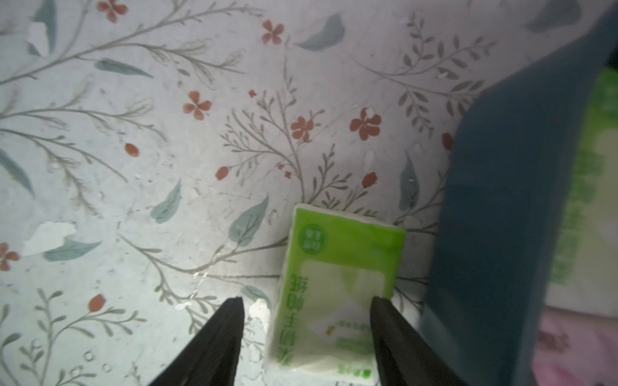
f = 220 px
hand lined up w/ the green-and-white pack at (344, 248) to within 1.2 centimetres?
=> No
Along the approach direction, how far is the green-and-white pack at (344, 248) past the fingertips (centimetres)?
=> The remaining forward travel before the fingers are even with the green-and-white pack at (344, 248) is 1.2 centimetres.
